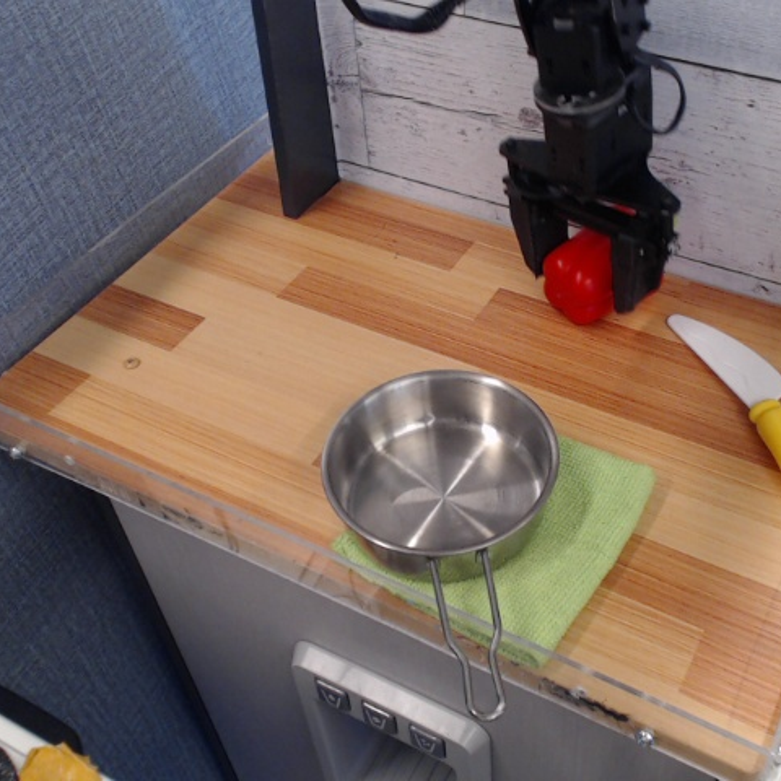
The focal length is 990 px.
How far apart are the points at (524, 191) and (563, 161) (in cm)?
3.9
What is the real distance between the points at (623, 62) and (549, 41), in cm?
3.3
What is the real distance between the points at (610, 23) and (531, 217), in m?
0.12
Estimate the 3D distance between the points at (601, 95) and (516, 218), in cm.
9.5
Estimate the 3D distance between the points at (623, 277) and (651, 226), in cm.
3.0
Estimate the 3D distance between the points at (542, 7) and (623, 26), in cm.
3.6
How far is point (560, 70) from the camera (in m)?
0.42
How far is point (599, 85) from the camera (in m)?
0.42
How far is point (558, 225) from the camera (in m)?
0.52
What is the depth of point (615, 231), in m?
0.47
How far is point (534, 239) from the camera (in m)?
0.51
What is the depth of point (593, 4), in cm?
40.9
